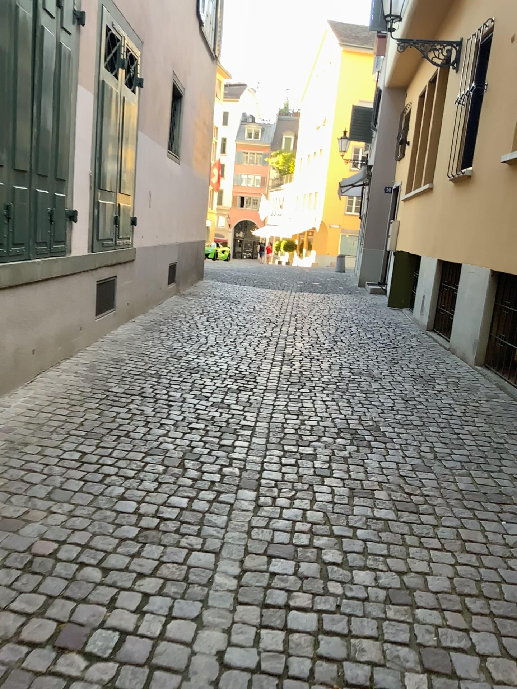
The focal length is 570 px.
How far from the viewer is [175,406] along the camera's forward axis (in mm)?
3875

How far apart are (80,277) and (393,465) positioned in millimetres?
3084

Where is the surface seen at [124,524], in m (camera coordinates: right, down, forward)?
(-0.55, 0.77, 2.34)

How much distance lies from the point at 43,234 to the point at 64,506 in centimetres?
228

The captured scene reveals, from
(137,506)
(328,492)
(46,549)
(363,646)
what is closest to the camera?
(363,646)

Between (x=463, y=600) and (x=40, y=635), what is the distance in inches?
55.6

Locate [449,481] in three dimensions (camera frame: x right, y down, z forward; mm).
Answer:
(1015, 765, 3010)

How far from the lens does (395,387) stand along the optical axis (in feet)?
15.7

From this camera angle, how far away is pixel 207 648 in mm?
1703

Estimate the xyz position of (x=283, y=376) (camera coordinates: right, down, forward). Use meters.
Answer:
(0.21, 0.34, 4.84)

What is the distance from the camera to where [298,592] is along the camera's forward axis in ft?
6.60

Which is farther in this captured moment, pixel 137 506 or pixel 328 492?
pixel 328 492

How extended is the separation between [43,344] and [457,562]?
3.18m

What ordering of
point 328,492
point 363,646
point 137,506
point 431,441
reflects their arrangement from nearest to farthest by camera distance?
point 363,646 → point 137,506 → point 328,492 → point 431,441

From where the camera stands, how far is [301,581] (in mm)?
2072

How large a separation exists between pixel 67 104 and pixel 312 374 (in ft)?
9.42

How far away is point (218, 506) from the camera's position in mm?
2594

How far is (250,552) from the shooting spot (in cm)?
225

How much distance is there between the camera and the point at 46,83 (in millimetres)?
3885

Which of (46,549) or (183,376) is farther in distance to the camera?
(183,376)

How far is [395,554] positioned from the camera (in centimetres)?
228

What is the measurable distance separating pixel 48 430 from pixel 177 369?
1.60 metres

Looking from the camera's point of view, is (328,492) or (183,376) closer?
(328,492)
